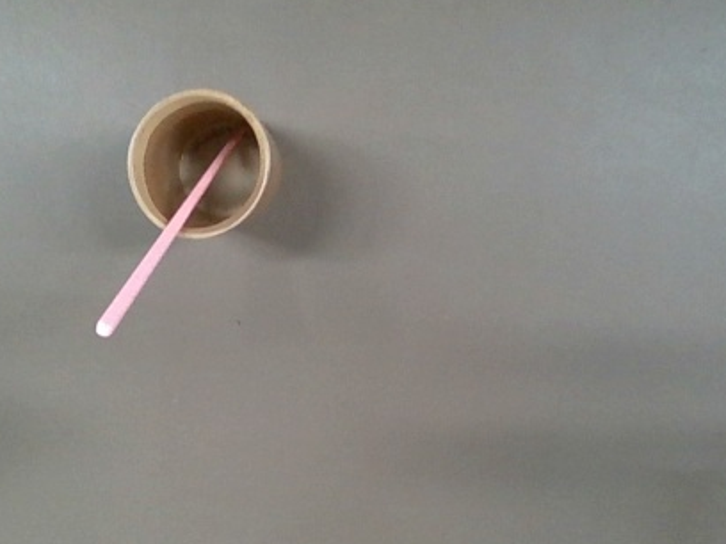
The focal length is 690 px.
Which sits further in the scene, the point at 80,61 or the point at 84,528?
the point at 84,528

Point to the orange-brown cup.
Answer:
(198, 162)

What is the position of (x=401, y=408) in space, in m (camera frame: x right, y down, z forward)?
(0.029, 0.108, 0.541)

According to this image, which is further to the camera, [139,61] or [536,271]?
[536,271]

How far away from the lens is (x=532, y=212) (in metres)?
0.527

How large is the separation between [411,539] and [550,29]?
404 mm

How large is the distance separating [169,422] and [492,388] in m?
0.256

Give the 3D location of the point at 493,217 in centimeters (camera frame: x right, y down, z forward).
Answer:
(9.6, -3.9, 52.6)

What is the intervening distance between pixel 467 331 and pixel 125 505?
31.0cm

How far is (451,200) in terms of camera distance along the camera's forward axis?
1.713ft

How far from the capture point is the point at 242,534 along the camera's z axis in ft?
1.799

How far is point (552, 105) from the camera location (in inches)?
20.37

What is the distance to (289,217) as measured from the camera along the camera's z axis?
0.516m

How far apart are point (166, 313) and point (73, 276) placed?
76mm

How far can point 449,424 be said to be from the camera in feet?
1.789

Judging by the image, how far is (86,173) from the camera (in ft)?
1.649

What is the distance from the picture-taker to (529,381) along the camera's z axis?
1.786 feet
